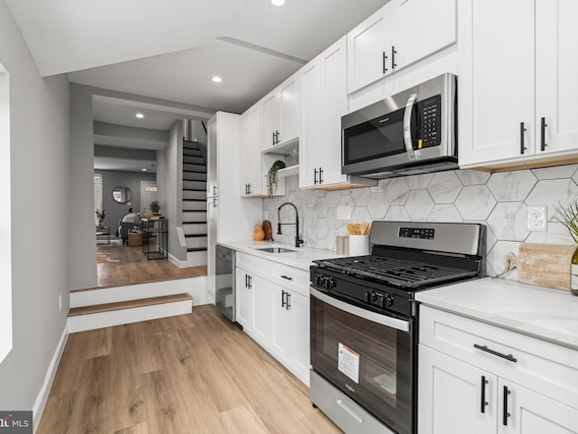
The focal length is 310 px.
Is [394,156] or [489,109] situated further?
[394,156]

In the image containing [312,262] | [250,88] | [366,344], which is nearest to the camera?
[366,344]

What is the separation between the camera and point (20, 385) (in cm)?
154

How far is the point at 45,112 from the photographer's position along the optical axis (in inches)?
86.2

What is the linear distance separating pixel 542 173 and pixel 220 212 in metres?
3.03

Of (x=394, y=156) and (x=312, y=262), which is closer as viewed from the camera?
(x=394, y=156)

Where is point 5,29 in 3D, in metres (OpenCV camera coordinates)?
(-1.25, -0.83, 1.36)

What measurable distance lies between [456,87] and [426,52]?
0.89 feet

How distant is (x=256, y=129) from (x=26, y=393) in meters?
2.86

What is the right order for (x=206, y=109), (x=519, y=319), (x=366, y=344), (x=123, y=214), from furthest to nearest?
(x=123, y=214) → (x=206, y=109) → (x=366, y=344) → (x=519, y=319)

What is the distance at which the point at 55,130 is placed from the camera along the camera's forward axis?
2.60 metres

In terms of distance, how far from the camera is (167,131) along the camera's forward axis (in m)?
6.46

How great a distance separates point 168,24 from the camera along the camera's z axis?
2.03 m

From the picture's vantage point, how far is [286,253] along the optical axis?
2.65 m

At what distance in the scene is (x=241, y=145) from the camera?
12.6ft

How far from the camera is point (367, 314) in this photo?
59.5 inches

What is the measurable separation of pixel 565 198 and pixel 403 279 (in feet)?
2.58

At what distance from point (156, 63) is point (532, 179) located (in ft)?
10.6

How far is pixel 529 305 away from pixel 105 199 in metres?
12.7

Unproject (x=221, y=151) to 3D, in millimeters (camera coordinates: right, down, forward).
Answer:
(-815, -788, 3754)

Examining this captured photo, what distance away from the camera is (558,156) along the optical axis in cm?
118

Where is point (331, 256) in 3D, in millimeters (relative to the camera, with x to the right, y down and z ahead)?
(336, 313, 2447)

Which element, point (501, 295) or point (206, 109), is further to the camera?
point (206, 109)
